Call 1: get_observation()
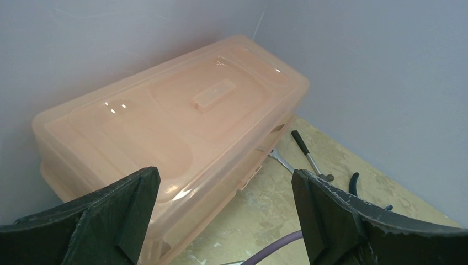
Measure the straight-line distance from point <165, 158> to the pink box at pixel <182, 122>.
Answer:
6.0 centimetres
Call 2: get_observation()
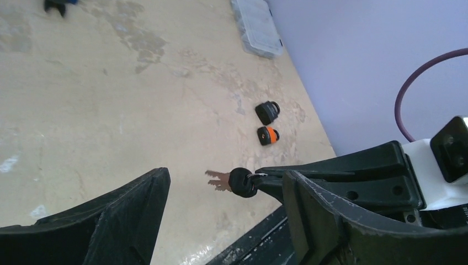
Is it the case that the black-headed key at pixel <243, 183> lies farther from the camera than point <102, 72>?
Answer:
no
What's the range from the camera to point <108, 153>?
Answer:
36.4 centimetres
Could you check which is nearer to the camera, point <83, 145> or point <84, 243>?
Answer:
point <84, 243>
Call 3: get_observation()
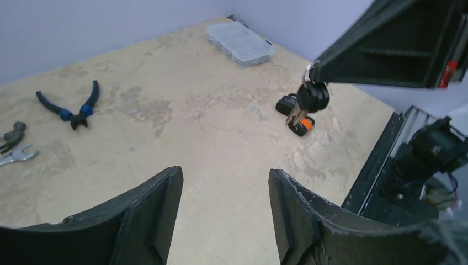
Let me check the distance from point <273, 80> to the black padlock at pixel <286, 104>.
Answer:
14.1 centimetres
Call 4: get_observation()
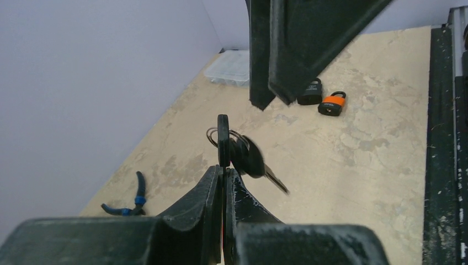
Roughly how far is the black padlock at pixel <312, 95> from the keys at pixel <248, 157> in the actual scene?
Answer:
45.5 centimetres
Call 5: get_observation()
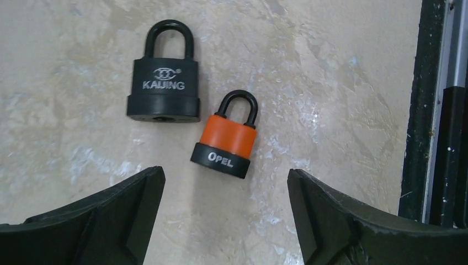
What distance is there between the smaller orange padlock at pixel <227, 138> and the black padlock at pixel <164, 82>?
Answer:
6.5 centimetres
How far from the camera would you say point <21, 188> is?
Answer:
19.5 centimetres
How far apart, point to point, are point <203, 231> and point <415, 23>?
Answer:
28.4 centimetres
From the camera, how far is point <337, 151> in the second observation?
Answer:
84.7 centimetres
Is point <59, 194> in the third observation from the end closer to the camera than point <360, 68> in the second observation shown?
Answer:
yes
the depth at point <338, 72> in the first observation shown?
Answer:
61.6 centimetres
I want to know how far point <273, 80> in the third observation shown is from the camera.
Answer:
70.1 centimetres
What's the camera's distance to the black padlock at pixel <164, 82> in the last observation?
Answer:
18.4 centimetres
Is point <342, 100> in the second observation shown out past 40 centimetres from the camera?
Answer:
yes
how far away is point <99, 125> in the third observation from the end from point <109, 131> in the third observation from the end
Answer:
2.9 centimetres
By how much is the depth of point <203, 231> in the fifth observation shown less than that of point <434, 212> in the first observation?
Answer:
45.0 centimetres
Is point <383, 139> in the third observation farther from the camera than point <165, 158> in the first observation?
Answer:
yes
